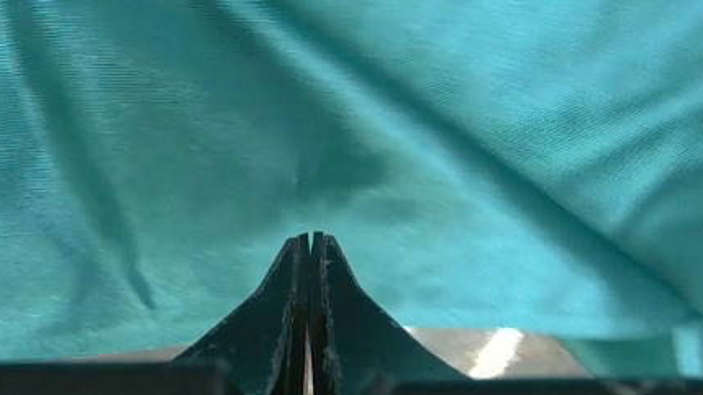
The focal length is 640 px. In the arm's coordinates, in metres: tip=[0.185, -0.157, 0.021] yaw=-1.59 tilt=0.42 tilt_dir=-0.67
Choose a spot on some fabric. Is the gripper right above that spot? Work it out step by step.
Fabric: at (128, 31)
Where the gripper would land: (293, 213)
Error right in the picture ≈ -0.033 m
Error up in the picture ≈ 0.051 m
Picture right, in the arm's axes = (cos(yaw), sin(yaw)) = (cos(-1.59), sin(-1.59)) = (-0.019, -1.000)
Picture up, in the arm's axes = (-sin(yaw), cos(yaw)) = (1.000, -0.019)
Move = error right × picture right + error up × picture up = -0.033 × (-0.019, -1.000) + 0.051 × (1.000, -0.019) = (0.052, 0.032) m
New position = tip + move = (0.185, -0.157) + (0.052, 0.032) = (0.237, -0.125) m
Length of the move = √(0.052² + 0.032²) = 0.061 m
Lined up (within 0.02 m)? 0.061 ≥ 0.02, so no
